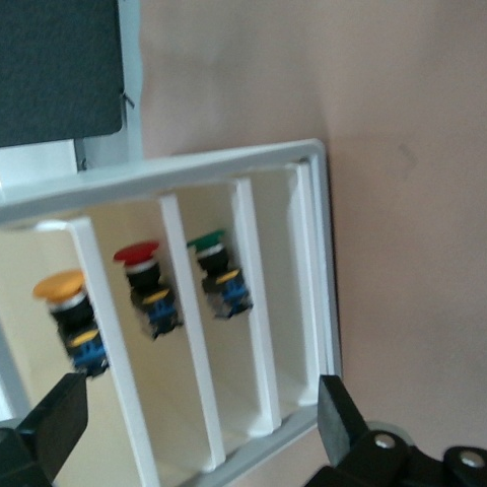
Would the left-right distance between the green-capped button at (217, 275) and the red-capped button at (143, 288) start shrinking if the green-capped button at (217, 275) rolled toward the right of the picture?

no

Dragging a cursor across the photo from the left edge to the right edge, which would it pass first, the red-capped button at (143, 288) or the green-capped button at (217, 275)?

the red-capped button

